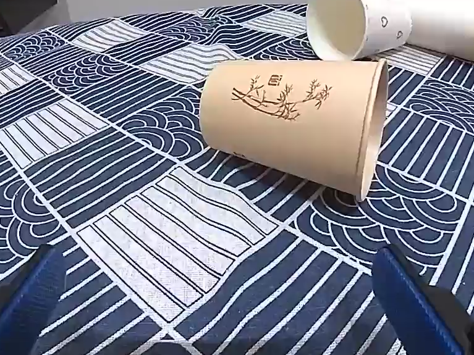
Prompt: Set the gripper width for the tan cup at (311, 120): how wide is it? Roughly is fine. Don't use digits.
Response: Fifty-three millimetres

